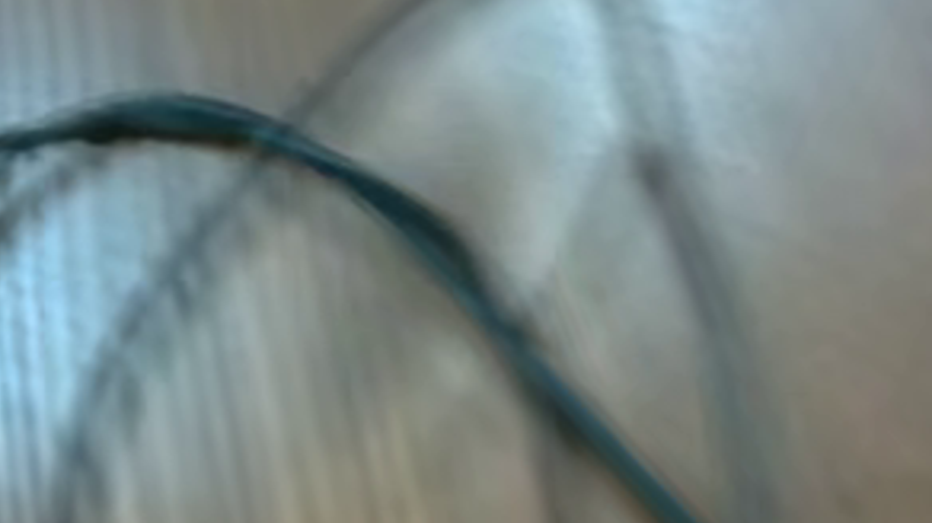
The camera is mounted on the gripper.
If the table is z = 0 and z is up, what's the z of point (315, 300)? 0.000 metres
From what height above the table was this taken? 0.183 metres
